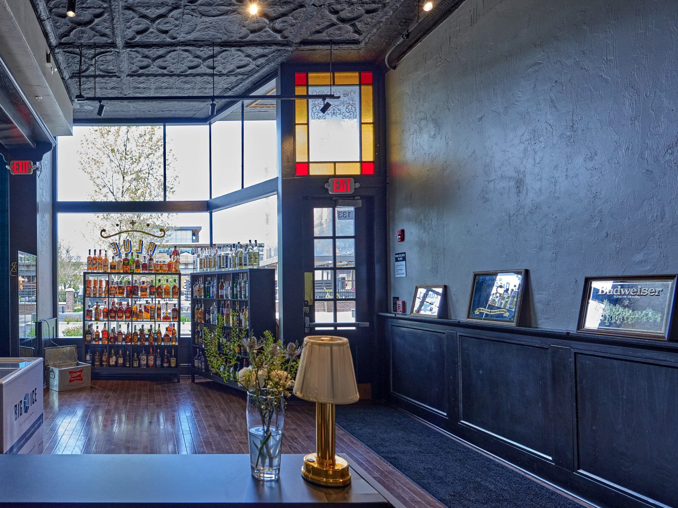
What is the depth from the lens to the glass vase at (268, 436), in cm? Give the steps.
Edge pixels: (265, 395), (263, 480)
True span parallel to the image plane ≈ 26.2 cm
Span in pixels = √((265 - 263)² + (480 - 395)²) = 85 px
Focal length ≈ 600 px
Distance = focal length · true span / span in pixels = 600 · 26.2 / 85 = 184.9 cm
